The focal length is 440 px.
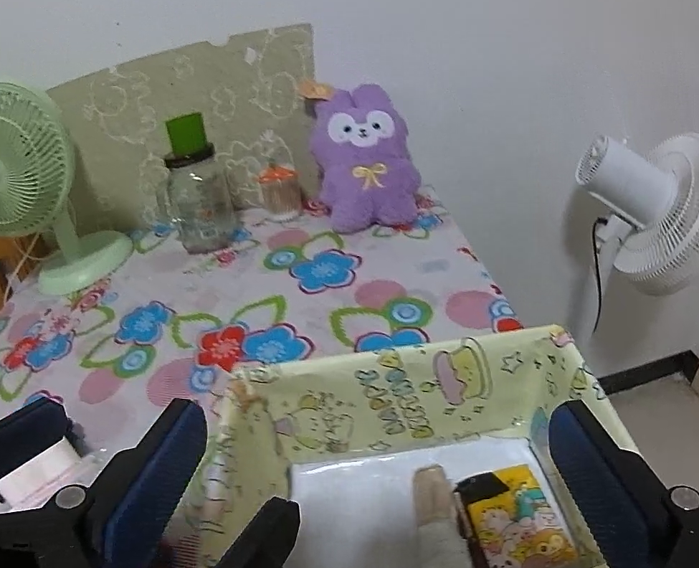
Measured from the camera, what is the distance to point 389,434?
266mm

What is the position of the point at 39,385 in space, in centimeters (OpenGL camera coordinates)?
(-34.6, -11.2, -39.3)

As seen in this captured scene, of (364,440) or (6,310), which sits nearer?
(364,440)

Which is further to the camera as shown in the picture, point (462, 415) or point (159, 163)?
point (159, 163)

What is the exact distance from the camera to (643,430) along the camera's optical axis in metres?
1.012

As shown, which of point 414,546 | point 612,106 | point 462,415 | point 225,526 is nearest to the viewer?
point 225,526

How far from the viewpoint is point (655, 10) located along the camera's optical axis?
557 millimetres

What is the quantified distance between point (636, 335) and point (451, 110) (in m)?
0.805

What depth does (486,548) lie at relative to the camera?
193 millimetres

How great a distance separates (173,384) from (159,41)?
1.682ft

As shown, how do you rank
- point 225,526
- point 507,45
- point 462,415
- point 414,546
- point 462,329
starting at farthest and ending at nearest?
1. point 507,45
2. point 462,329
3. point 462,415
4. point 414,546
5. point 225,526

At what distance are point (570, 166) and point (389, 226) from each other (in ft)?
1.321

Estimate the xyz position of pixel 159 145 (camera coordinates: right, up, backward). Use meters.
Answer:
(-0.312, 0.223, -0.649)

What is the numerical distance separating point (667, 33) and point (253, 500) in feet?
3.151

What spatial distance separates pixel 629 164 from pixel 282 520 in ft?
2.206

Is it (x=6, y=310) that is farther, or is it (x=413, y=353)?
(x=6, y=310)

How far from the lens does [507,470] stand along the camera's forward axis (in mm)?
232

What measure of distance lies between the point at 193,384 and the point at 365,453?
0.186 m

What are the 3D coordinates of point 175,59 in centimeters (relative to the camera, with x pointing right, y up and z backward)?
(-27.3, 34.3, -57.9)

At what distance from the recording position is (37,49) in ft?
1.709

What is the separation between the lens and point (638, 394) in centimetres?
111.8

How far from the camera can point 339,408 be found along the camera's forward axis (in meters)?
0.253

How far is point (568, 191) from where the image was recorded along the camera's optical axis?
0.754 m
